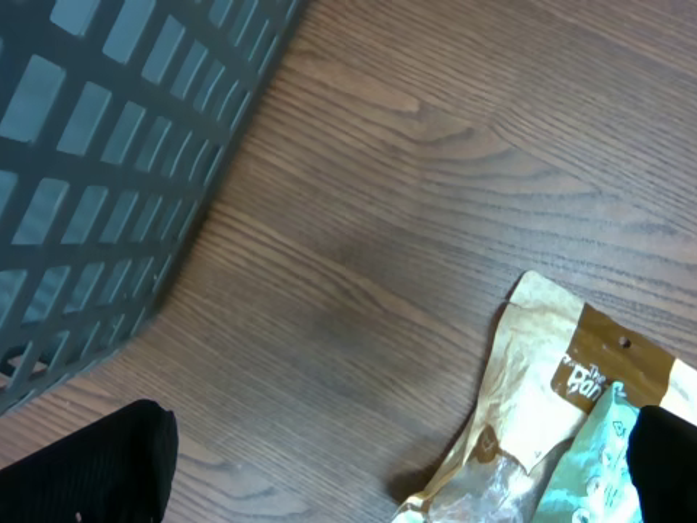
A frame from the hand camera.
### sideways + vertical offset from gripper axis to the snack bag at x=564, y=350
Right 10.5 cm / down 10.3 cm.

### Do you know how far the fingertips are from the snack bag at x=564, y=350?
~22.2 cm.

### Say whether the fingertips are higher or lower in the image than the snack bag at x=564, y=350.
Lower.

